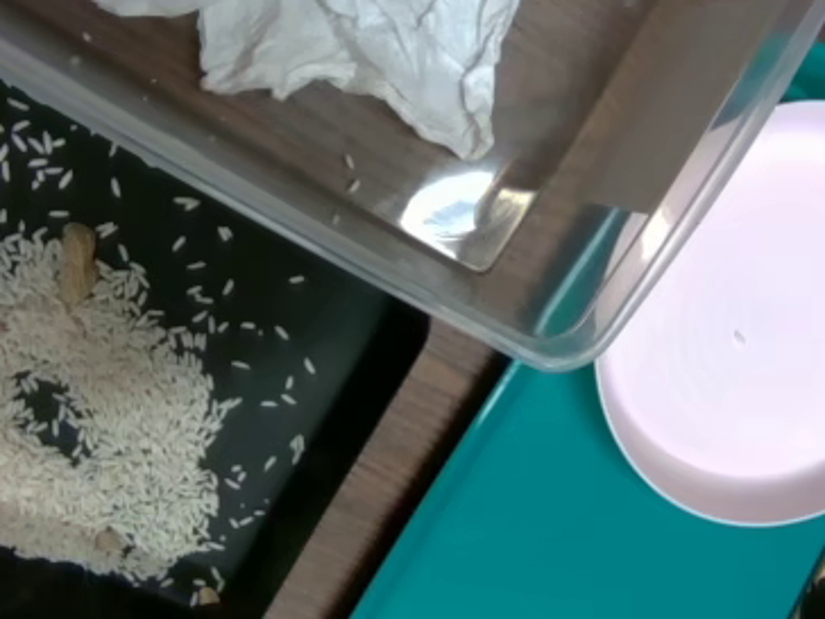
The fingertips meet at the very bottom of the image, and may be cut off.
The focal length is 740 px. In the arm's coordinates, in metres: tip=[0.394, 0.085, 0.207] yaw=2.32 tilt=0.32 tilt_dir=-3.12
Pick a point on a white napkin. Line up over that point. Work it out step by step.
White napkin: pixel (370, 12)
Going straight down, the gripper lands at: (335, 316)
Gap right in the image ≈ 0.014 m
Gap up in the image ≈ 0.112 m
Image right, in the arm's axes = (cos(yaw), sin(yaw)) = (cos(2.32), sin(2.32)) = (-0.681, 0.732)
Image up, in the arm's axes = (-sin(yaw), cos(yaw)) = (-0.732, -0.681)
Move = gap right × image right + gap up × image up = 0.014 × (-0.681, 0.732) + 0.112 × (-0.732, -0.681) = (-0.092, -0.066) m
Goal = tip + move = (0.394, 0.085) + (-0.092, -0.066) = (0.302, 0.019) m
Length of the move = √((-0.092)² + (-0.066)²) = 0.113 m
Lined up to begin with (within 0.02 m)? 0.113 ≥ 0.02, so no
